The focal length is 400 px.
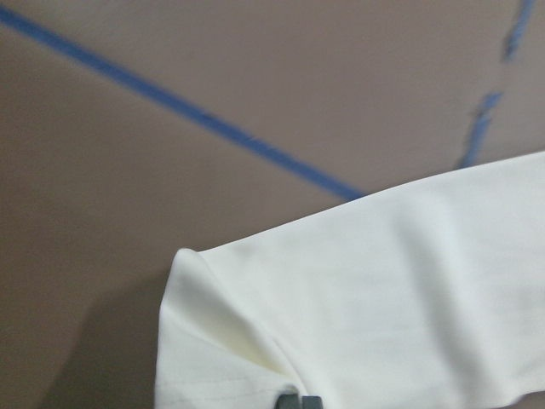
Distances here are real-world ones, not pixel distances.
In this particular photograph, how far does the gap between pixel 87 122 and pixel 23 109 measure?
39mm

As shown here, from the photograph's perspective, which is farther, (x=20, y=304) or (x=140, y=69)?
(x=140, y=69)

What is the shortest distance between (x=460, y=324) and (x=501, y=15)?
0.258 m

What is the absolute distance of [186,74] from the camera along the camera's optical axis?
27.2 centimetres

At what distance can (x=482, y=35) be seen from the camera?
12.78 inches

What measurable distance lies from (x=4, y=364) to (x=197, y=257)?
0.123 meters

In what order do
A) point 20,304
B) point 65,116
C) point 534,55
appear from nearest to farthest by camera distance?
point 20,304
point 65,116
point 534,55

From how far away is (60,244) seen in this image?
0.782 feet

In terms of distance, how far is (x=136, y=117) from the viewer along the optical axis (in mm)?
259

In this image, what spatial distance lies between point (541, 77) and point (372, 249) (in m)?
0.212

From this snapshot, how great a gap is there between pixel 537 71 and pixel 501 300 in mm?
193

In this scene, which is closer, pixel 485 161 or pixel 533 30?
pixel 485 161

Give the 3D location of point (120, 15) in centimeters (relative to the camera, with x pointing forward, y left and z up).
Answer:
(26.8, 10.3, 13.0)

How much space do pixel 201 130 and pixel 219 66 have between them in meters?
0.050

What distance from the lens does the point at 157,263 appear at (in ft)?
0.803

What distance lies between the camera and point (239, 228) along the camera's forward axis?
25.8 centimetres

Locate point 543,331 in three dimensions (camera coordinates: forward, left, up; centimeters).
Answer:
(27.7, -19.0, -8.7)

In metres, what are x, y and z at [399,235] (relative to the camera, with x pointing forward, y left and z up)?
(0.272, -0.087, -0.020)

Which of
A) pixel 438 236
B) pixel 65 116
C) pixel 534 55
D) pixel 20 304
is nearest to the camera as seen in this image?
pixel 20 304

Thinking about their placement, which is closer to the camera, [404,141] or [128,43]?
[128,43]

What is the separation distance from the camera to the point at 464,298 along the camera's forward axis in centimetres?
26.7

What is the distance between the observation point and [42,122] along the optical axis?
248mm

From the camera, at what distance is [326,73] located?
0.293 meters
